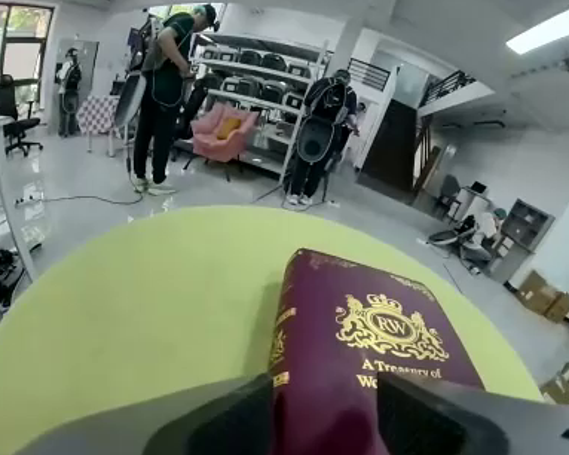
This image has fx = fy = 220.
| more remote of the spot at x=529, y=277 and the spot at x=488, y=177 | The spot at x=488, y=177 |
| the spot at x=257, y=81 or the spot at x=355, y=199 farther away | The spot at x=355, y=199 |
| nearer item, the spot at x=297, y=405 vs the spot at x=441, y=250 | The spot at x=297, y=405 |
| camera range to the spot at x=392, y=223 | 10.1 ft |
